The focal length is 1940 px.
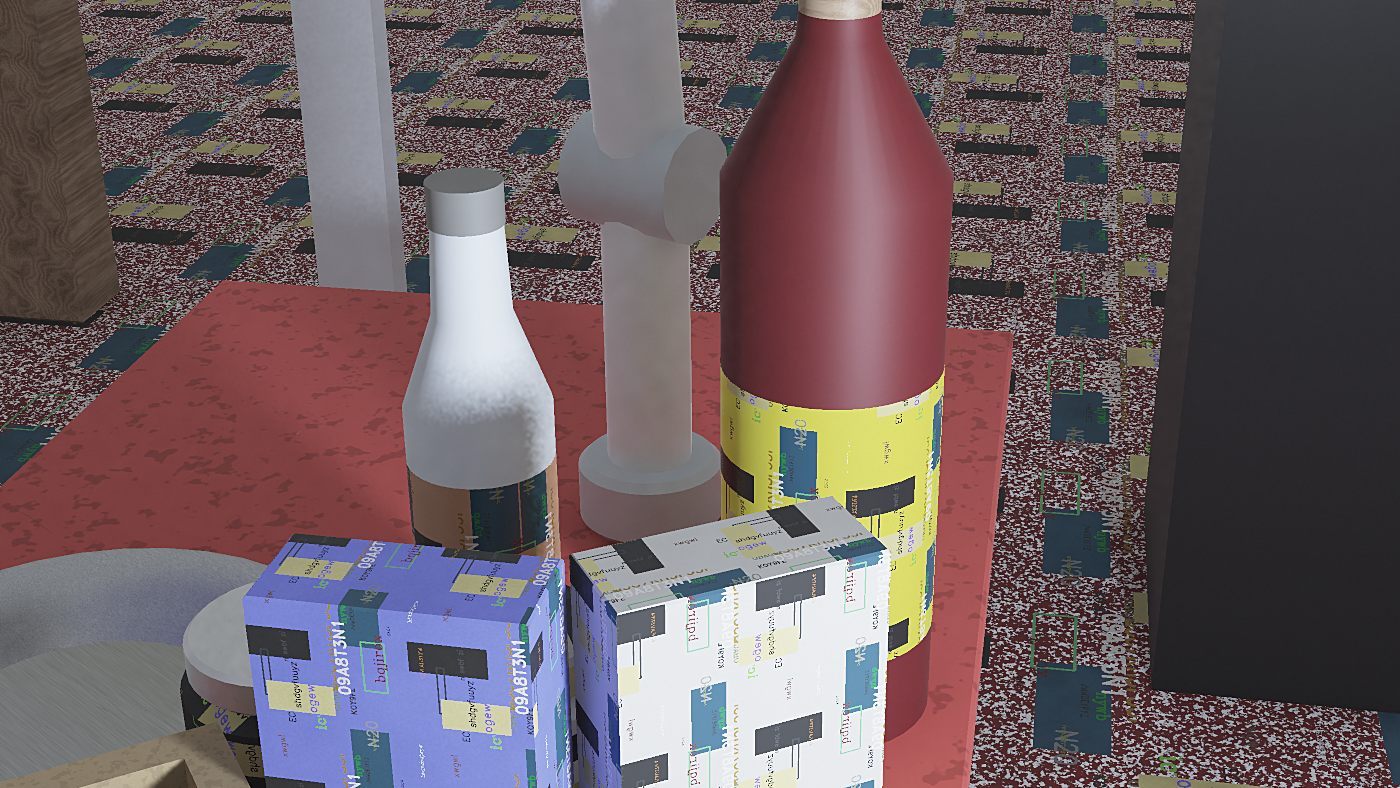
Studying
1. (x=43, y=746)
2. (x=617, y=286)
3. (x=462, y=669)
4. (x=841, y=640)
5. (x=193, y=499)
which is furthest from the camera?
(x=193, y=499)

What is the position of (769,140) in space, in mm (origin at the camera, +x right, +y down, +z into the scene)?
(25, -92, 702)

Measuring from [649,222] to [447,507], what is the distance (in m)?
0.180

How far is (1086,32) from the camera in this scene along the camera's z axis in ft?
13.395

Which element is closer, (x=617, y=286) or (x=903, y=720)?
(x=903, y=720)

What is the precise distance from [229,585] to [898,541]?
316 millimetres

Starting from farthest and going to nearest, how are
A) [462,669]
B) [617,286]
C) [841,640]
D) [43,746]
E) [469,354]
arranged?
[617,286], [43,746], [469,354], [841,640], [462,669]

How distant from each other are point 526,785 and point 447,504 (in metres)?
0.224

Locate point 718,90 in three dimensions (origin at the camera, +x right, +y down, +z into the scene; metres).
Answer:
(0.036, -0.583, 3.726)

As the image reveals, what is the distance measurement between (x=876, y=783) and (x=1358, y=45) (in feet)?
3.829

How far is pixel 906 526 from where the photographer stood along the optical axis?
0.756m

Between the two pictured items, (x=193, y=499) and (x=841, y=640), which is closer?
(x=841, y=640)

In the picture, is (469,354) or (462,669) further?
(469,354)

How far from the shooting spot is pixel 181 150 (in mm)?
3424

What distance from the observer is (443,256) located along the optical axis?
73.0 cm

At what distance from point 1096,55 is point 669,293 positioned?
10.487 ft

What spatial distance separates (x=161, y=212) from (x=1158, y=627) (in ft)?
6.250

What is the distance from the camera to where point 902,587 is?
2.517 feet

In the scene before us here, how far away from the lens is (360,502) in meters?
0.984

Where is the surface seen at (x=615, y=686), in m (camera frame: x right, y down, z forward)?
(-0.024, 0.084, 0.555)

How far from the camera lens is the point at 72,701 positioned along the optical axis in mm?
820

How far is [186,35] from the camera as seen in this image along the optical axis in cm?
412.4

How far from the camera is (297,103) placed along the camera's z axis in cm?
367.3
